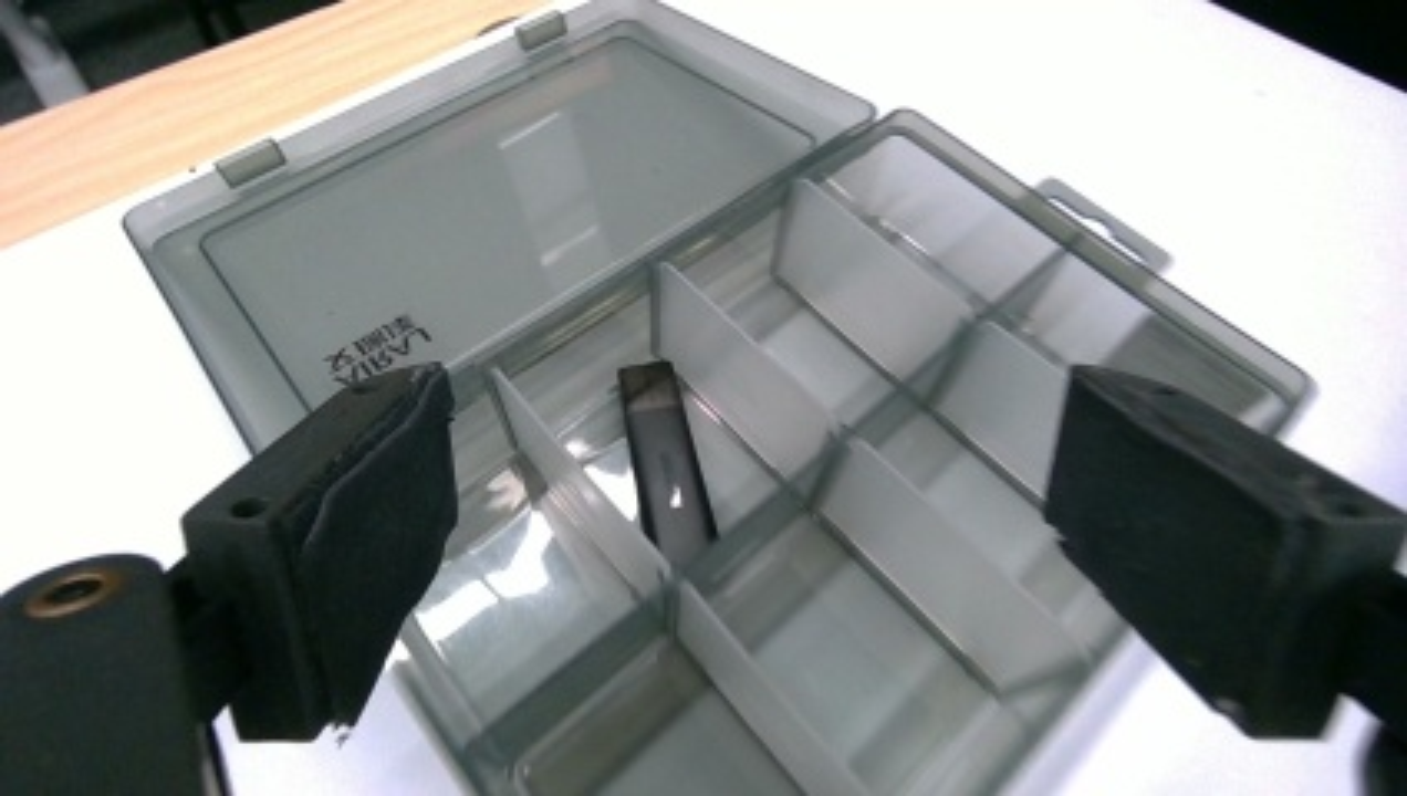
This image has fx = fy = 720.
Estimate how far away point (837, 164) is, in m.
0.206
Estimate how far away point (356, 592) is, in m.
0.073
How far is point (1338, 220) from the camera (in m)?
0.260
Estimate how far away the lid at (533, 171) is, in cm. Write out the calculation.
Physical span ≈ 20.4 cm
Endpoints: (187, 328), (774, 63)
Span in the image = √((774 − 187)² + (328 − 63)²) = 644 px
Depth = focal length × physical span ÷ span in the image = 720 × 20.4 ÷ 644 = 22.8 cm
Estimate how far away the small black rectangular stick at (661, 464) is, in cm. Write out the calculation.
Physical span ≈ 1.6 cm
Endpoints: (635, 471), (696, 456)
Span in the image = √((696 − 635)² + (471 − 456)²) = 63 px
Depth = focal length × physical span ÷ span in the image = 720 × 1.6 ÷ 63 = 18.3 cm
